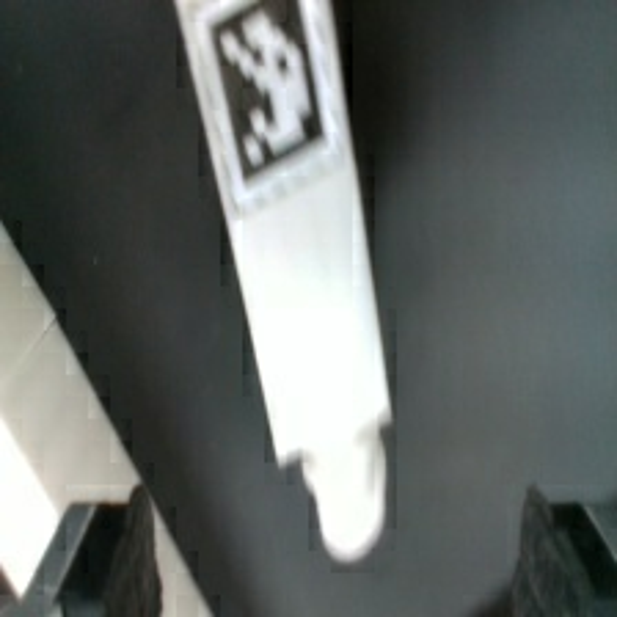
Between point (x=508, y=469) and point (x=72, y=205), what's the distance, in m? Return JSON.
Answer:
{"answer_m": 0.141}
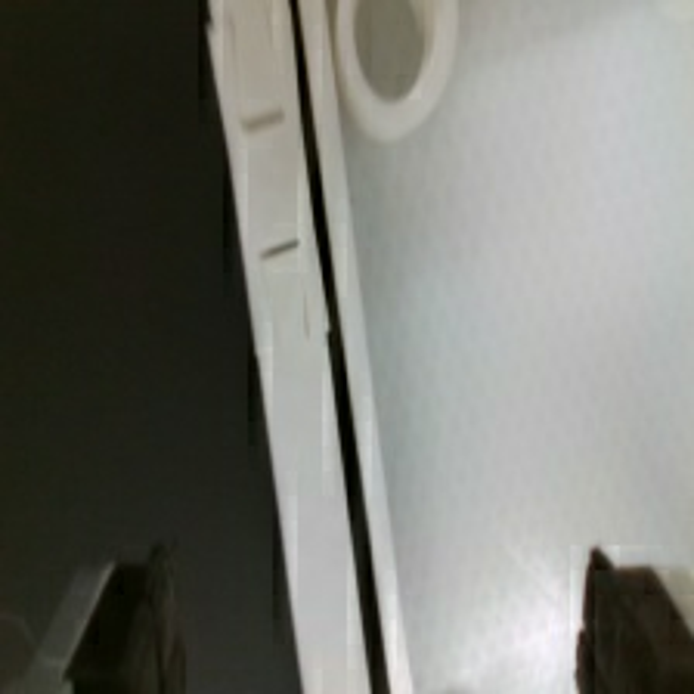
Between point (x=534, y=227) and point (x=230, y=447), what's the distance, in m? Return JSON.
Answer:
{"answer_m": 0.113}
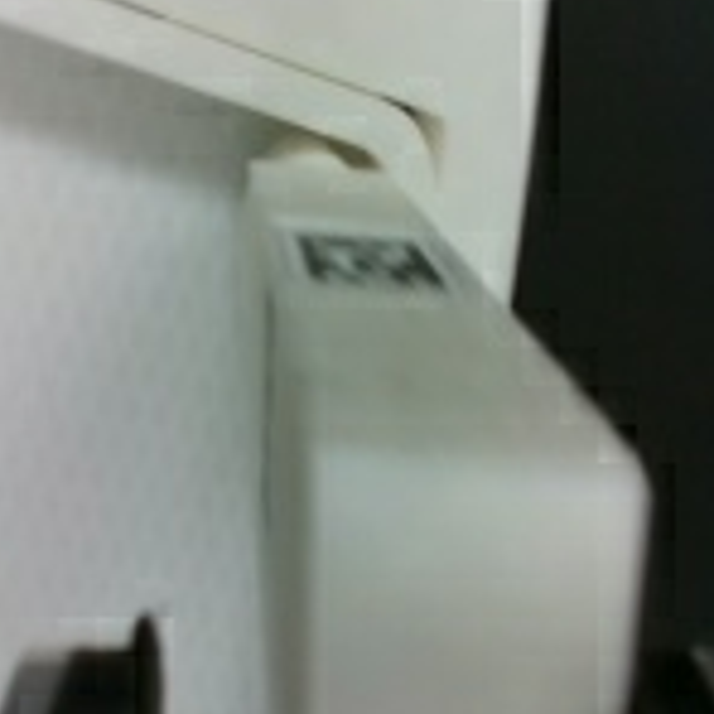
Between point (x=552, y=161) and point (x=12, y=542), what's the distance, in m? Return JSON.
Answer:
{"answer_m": 0.150}
